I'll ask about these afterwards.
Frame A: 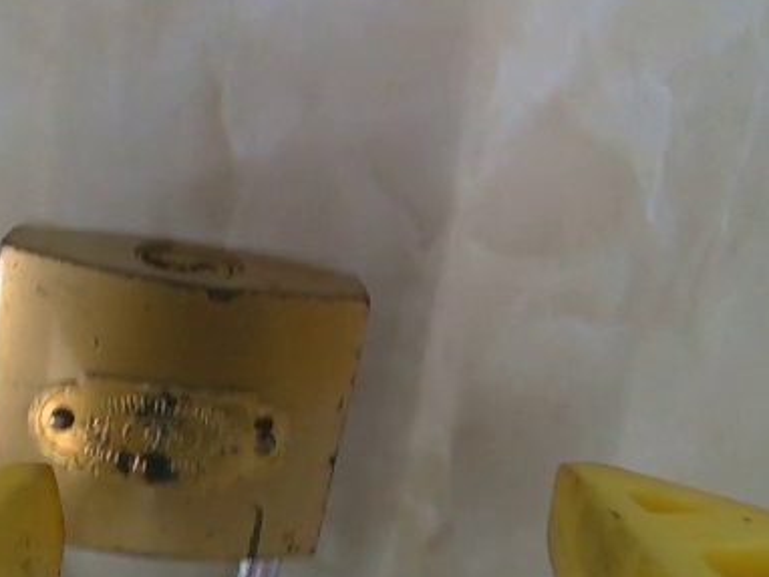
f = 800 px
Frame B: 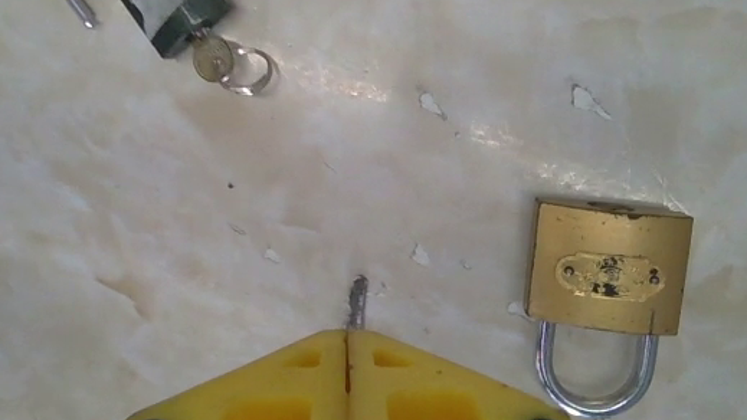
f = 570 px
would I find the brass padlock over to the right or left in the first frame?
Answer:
Left.
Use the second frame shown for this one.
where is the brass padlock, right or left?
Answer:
Right.
